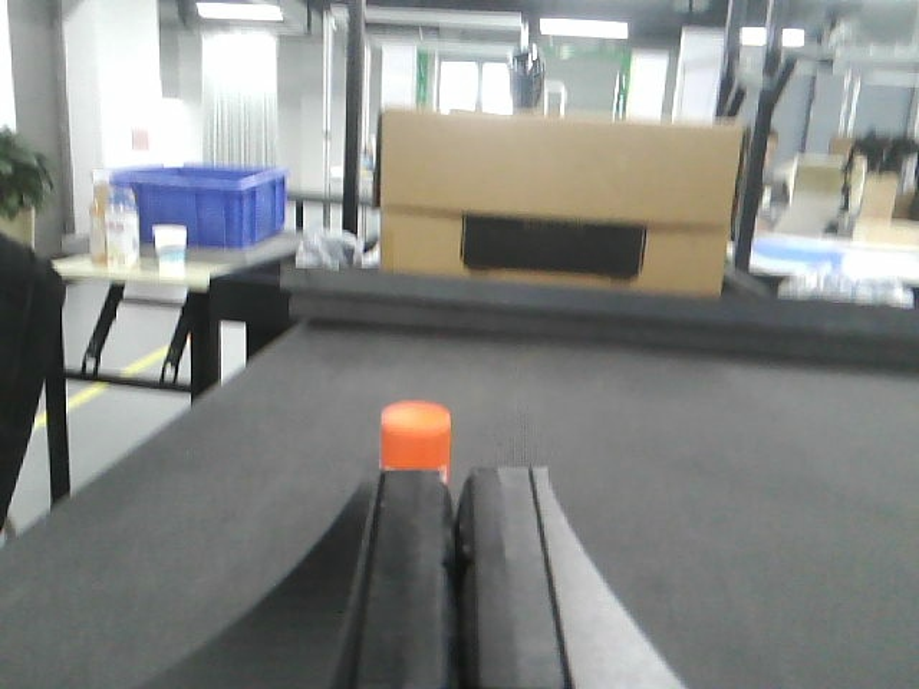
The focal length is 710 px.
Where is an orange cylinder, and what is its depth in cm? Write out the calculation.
Pixel: (417, 427)
Edges: (381, 441), (450, 441)
Size in pixels = 450 - 381 = 69 px
True size ≈ 4.3 cm
Distance from the camera = focal length * true size / size in pixels = 710 * 4.3 / 69 = 44.2 cm
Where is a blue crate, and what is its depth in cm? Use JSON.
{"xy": [231, 207], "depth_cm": 160.2}
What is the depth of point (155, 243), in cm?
161.9
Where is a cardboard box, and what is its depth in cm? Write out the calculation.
Pixel: (569, 201)
Edges: (379, 193), (731, 210)
Size in pixels = sqrt((731 - 379)^2 + (210 - 193)^2) = 352 px
True size ≈ 46.8 cm
Distance from the camera = focal length * true size / size in pixels = 710 * 46.8 / 352 = 94.4 cm
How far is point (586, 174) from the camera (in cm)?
92.2
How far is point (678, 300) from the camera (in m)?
0.917
